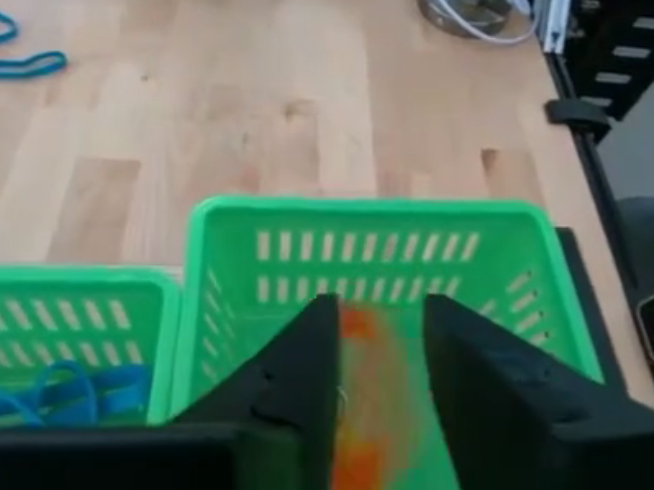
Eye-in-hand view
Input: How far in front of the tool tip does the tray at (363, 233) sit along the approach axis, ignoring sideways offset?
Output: Approximately 6.5 cm.
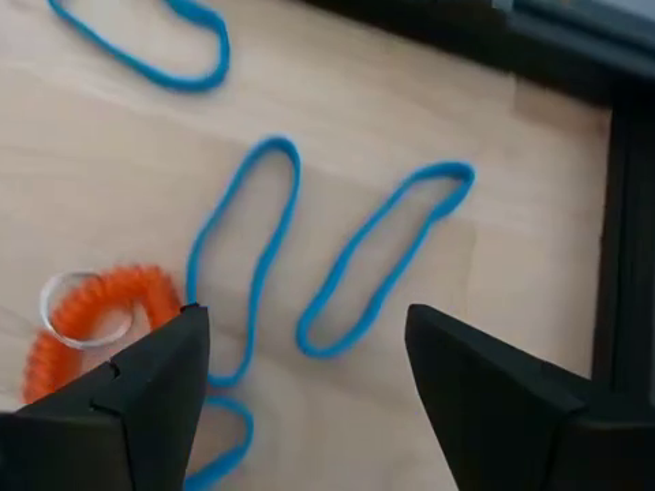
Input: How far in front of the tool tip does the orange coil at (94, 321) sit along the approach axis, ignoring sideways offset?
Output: Approximately 1.1 cm.
